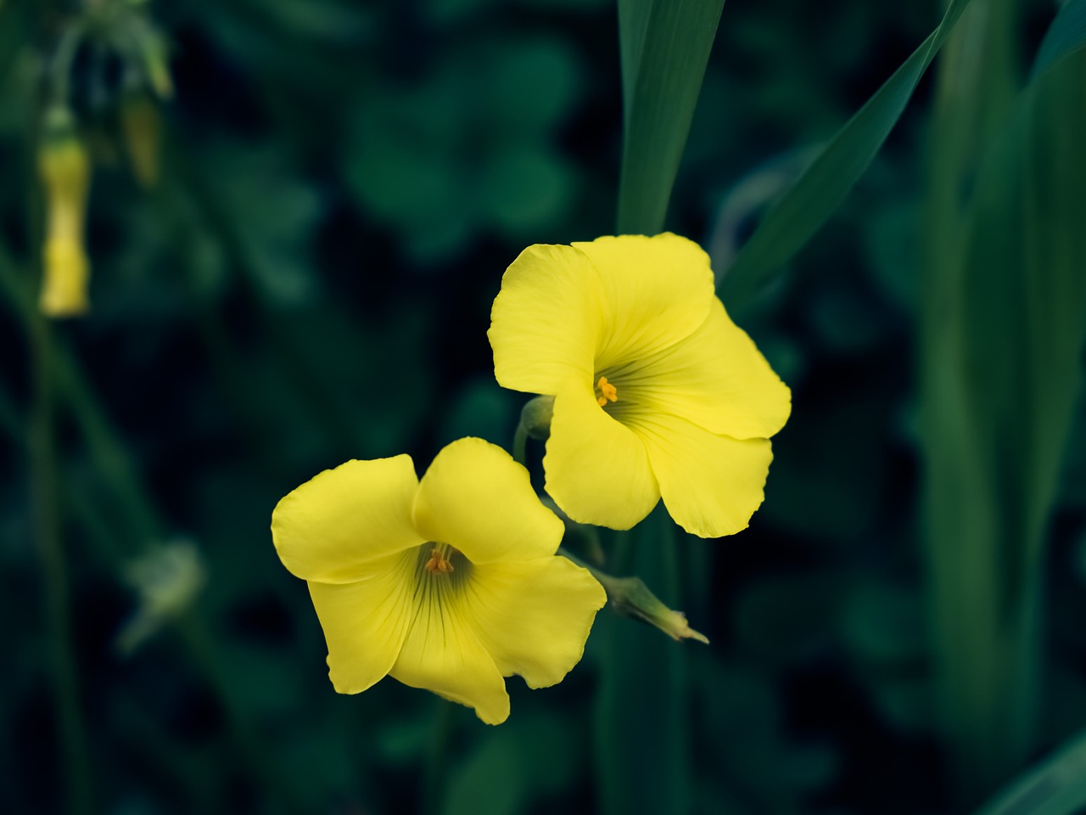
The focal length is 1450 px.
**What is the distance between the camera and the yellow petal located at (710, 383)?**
15 centimetres

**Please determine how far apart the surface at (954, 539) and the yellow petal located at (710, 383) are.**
7 centimetres

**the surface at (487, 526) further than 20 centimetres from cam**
no

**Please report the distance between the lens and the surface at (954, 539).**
20 centimetres

